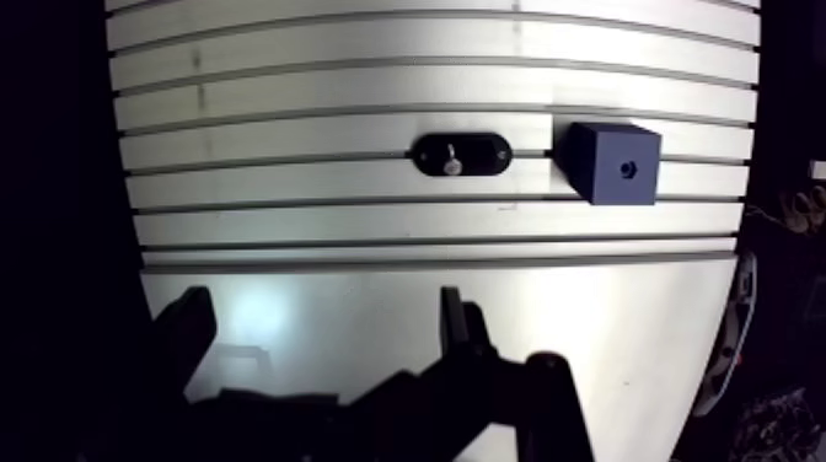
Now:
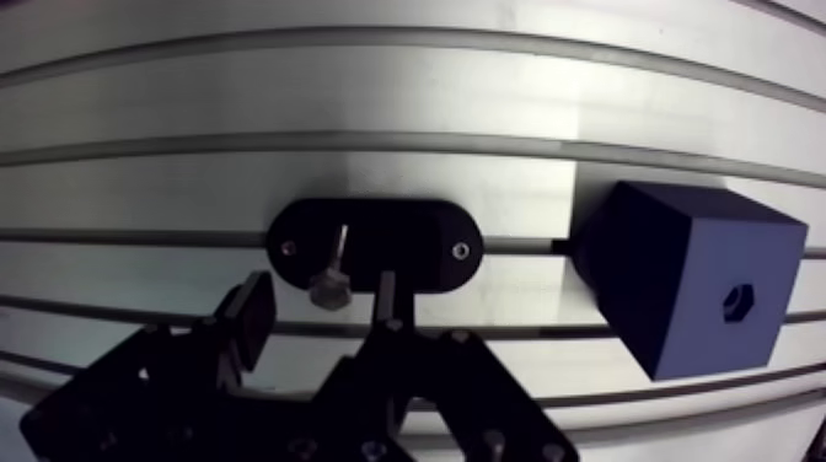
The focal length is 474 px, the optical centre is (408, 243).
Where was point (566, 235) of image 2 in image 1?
[550, 147]
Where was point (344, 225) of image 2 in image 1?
[450, 144]
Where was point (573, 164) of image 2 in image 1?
[551, 115]
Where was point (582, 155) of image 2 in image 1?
[555, 111]
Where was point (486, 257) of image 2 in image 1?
[513, 159]
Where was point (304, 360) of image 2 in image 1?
[426, 217]
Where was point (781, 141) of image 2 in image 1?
[665, 97]
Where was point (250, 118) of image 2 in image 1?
[402, 98]
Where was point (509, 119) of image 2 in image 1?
[520, 96]
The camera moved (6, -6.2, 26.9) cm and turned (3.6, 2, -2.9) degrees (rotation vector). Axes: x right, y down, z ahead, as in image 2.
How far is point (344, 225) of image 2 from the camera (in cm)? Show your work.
Match in image 1: (450, 144)
Lens distortion: small
Corrected for the turn = (450, 144) rotated by (-3.6, -2, 2.9) degrees = (437, 177)
Shift in x = 437 - 344 = 93 px
Pixels from centre = 437 - 408 = 29 px
Depth = (focal length * move right - pixels from centre * move ahead) / shift = (474 * 6 - 29 * 26.9) / 93 = (2844 - 780.1) / 93 = 2063.9 / 93 = 22.2 cm
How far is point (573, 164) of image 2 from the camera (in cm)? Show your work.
Match in image 1: (551, 115)
Lens distortion: too large to triangulate
Estimated depth: about 22.0 cm
